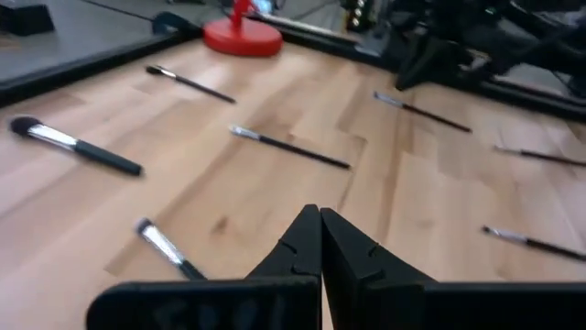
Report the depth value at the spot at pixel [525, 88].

56.0 centimetres.

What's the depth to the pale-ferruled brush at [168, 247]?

20.8 centimetres.

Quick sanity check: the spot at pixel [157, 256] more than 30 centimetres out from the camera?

No.

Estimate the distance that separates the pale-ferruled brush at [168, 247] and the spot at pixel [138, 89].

25.8 centimetres.

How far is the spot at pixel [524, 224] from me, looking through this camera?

29.0 centimetres.

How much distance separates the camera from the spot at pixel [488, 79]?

55.0 centimetres.

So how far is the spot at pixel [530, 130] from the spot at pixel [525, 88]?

15.1 centimetres.

